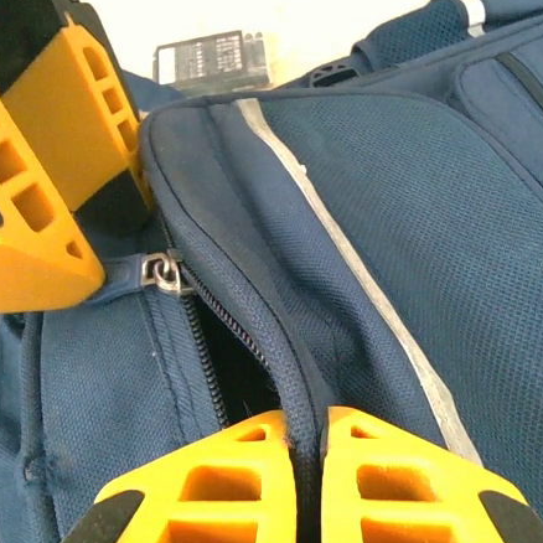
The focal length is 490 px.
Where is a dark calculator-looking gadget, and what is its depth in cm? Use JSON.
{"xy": [215, 56], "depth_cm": 36.0}
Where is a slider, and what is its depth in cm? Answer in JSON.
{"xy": [165, 272], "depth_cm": 12.8}
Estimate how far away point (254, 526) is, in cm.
5.8
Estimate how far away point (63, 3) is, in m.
0.140
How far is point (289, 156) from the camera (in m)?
0.178
